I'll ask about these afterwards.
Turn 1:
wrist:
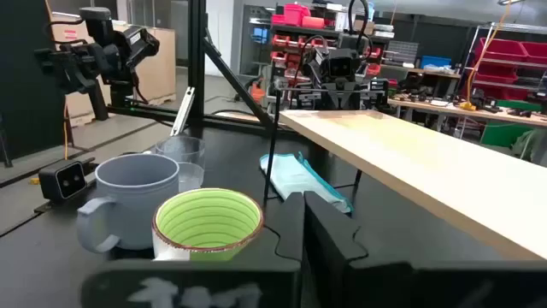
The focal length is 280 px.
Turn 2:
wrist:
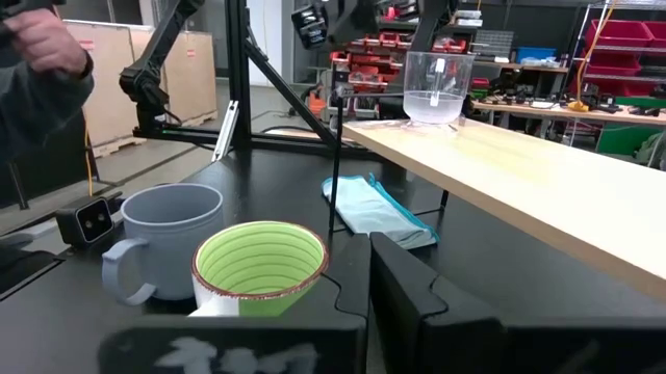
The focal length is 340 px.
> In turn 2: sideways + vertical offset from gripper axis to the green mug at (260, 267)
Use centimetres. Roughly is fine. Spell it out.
left seven centimetres / down ten centimetres
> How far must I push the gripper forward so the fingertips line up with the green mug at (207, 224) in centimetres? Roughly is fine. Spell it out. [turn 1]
thirteen centimetres
